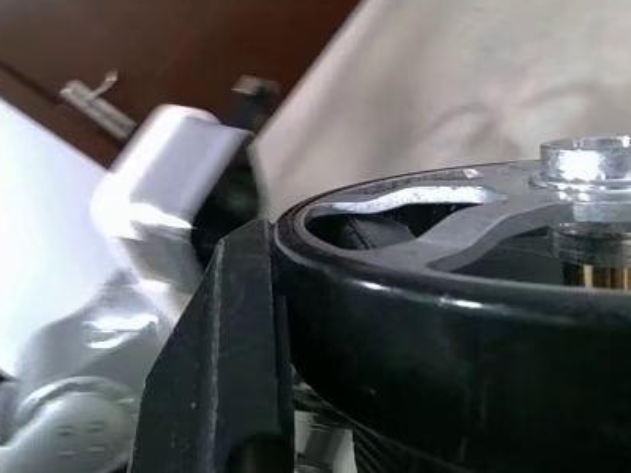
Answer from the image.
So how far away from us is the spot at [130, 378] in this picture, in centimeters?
Its depth is about 23 cm.
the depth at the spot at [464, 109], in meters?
Roughly 0.39 m.
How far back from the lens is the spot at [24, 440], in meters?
Roughly 0.23 m.
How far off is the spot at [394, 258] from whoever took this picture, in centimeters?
About 7 cm.
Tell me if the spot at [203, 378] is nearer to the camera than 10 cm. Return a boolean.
true
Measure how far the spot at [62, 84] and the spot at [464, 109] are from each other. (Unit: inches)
That's roughly 45 in.
